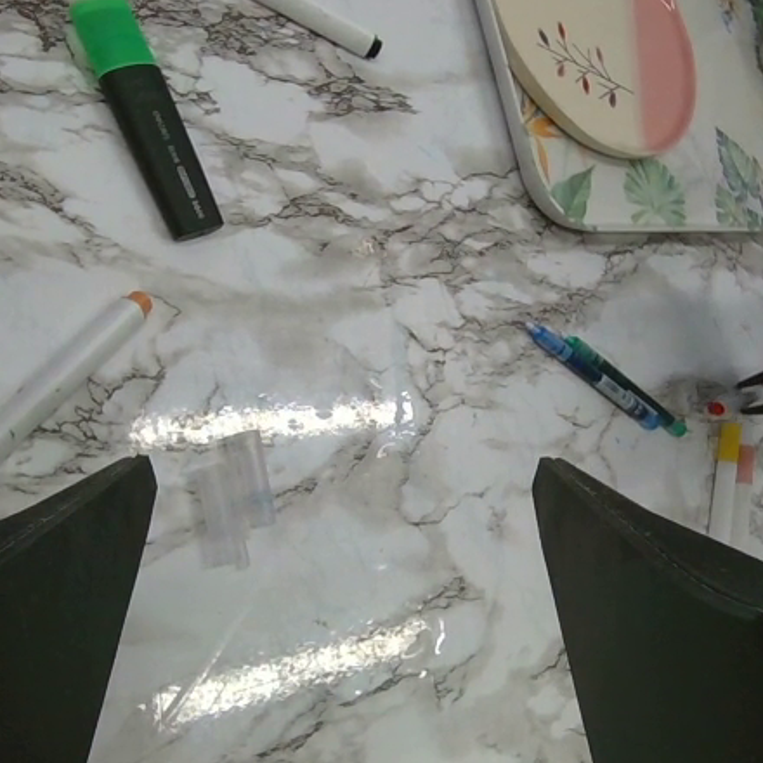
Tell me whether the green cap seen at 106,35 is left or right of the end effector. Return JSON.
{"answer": "left"}
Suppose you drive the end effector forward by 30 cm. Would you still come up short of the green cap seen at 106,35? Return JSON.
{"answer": false}
